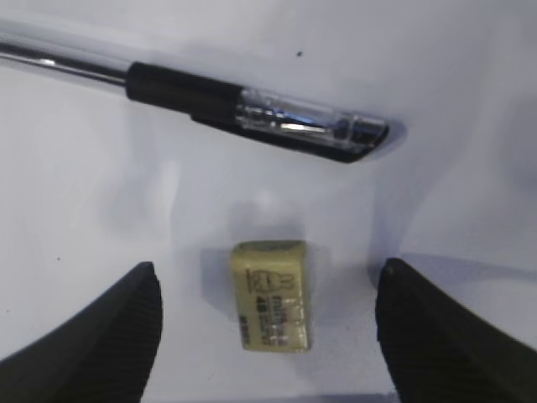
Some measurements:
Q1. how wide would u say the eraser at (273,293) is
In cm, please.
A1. 2.1 cm

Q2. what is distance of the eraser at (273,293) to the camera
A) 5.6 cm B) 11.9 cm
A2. B) 11.9 cm

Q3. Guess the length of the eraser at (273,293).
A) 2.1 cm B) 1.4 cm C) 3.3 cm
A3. C) 3.3 cm

